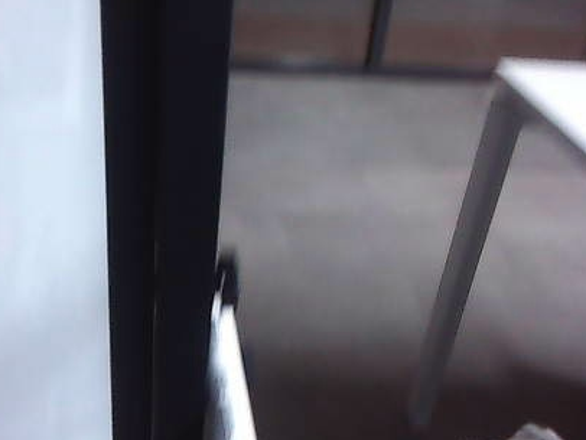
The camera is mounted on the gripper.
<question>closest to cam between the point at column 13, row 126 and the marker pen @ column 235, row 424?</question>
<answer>The point at column 13, row 126.</answer>
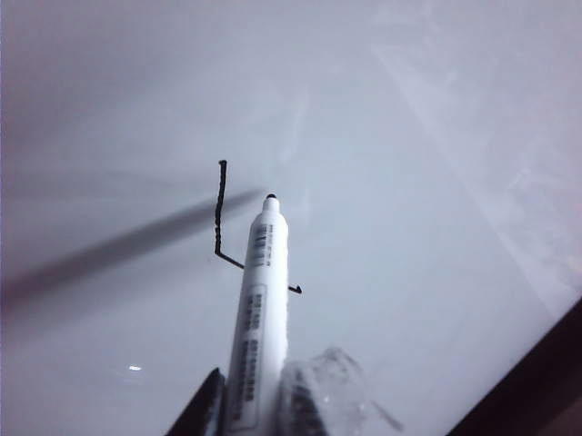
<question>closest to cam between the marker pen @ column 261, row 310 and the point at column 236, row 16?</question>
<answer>The marker pen @ column 261, row 310.</answer>
